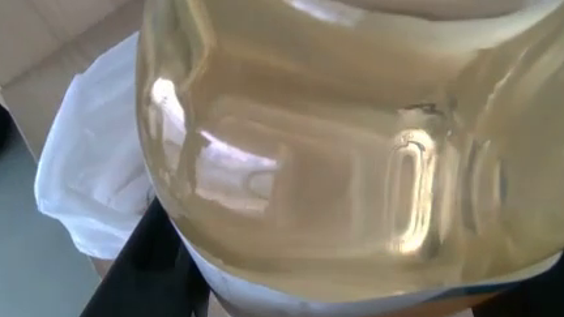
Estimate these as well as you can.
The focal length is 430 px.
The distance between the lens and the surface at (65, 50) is 727 mm.
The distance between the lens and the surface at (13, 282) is 1389 mm.
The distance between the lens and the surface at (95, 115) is 405 mm.
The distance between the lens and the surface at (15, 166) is 1735 mm.
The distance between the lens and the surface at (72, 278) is 1350 mm.
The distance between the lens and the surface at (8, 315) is 1319 mm.
